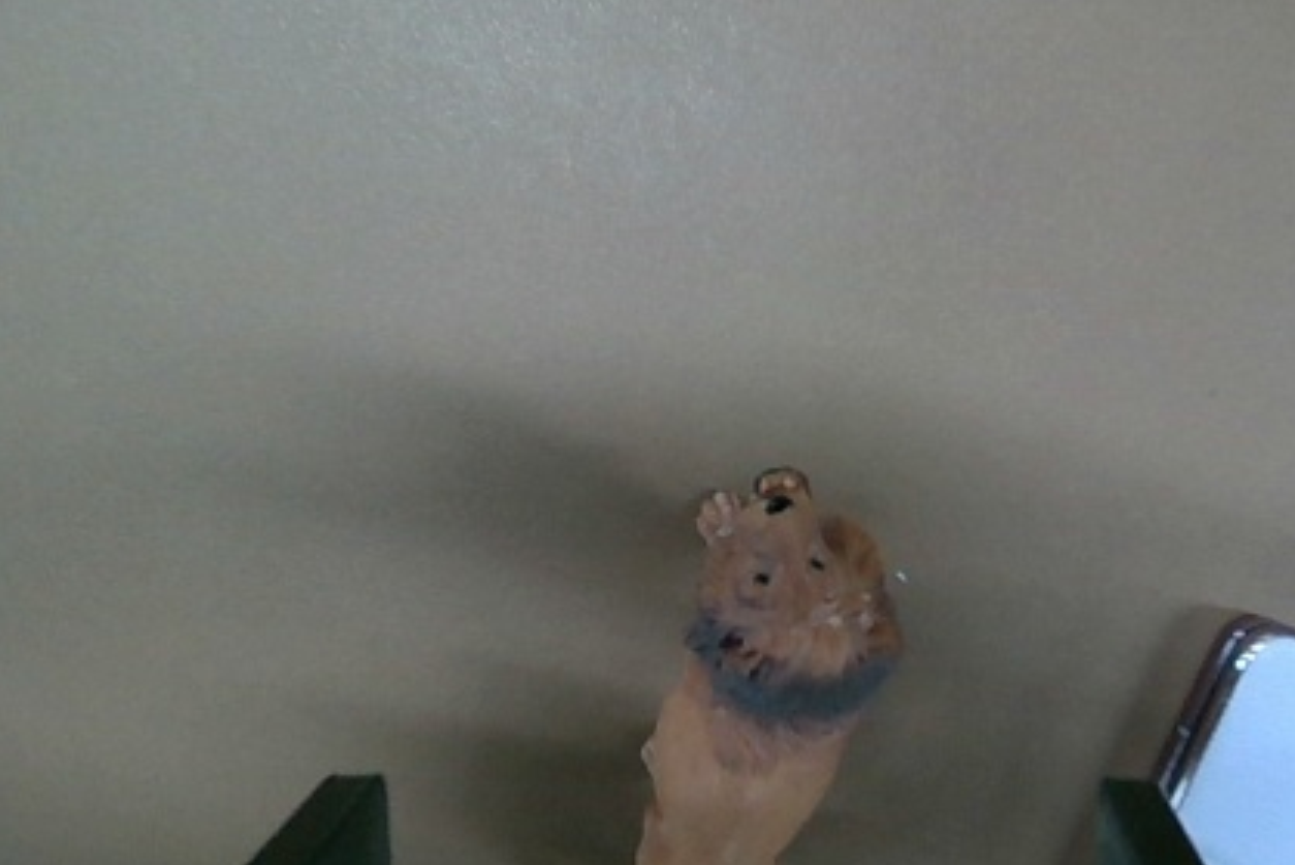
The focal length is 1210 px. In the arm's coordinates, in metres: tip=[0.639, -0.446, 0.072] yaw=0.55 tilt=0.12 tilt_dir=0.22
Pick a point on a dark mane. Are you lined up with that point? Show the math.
Dark mane: pixel (807, 696)
Going straight down, the gripper lands at: (737, 729)
Offset right in the picture ≈ 0.011 m
Offset up in the picture ≈ 0.008 m
Picture right, in the arm's axes = (cos(yaw), sin(yaw)) = (cos(0.55), sin(0.55)) = (0.853, 0.523)
Picture up, in the arm's axes = (-sin(yaw), cos(yaw)) = (-0.523, 0.853)
Move = offset right × picture right + offset up × picture up = 0.011 × (0.853, 0.523) + 0.008 × (-0.523, 0.853) = (0.005, 0.013) m
Goal = tip + move = (0.639, -0.446) + (0.005, 0.013) = (0.644, -0.433) m
Length of the move = √(0.005² + 0.013²) = 0.014 m
Lined up (within 0.02 m)? 0.014 < 0.02, so yes
